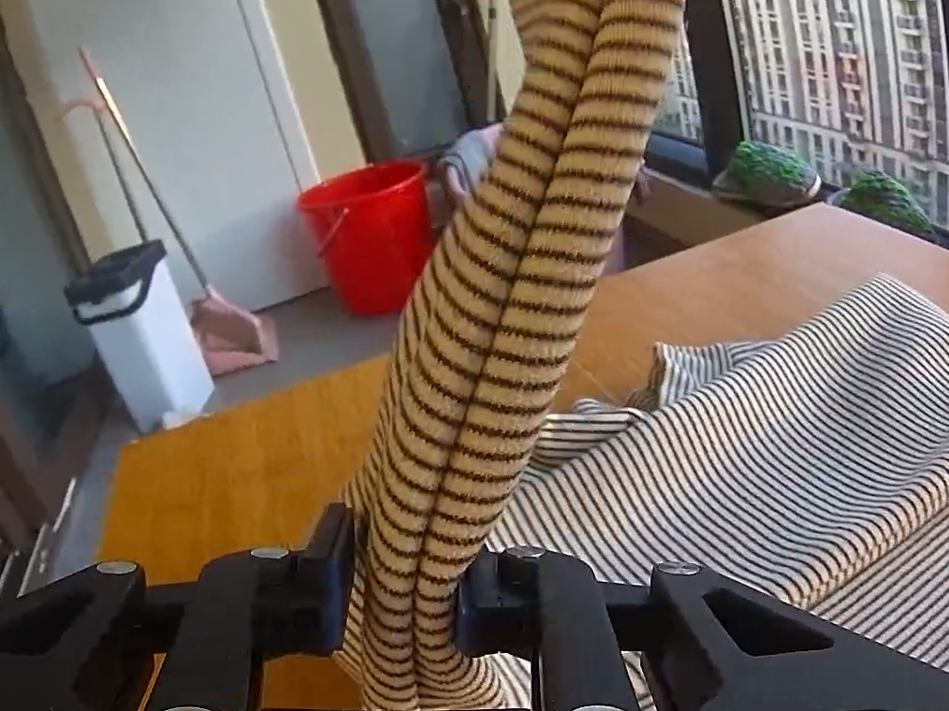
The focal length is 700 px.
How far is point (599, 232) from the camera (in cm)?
7.9
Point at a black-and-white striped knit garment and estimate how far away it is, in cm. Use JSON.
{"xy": [901, 479], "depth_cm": 19.2}
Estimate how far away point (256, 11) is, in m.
1.70
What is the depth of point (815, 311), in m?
0.34
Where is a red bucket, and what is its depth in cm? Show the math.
Position in the image: (371, 222)
Edge pixels: (323, 258), (430, 223)
Size in the image = sqrt((430 - 323)**2 + (258 - 223)**2) = 113 px
True size ~ 28.2 cm
Distance = focal length * true size / size in the image = 700 * 28.2 / 113 = 174.7 cm
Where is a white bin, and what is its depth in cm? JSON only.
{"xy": [126, 302], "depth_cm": 138.1}
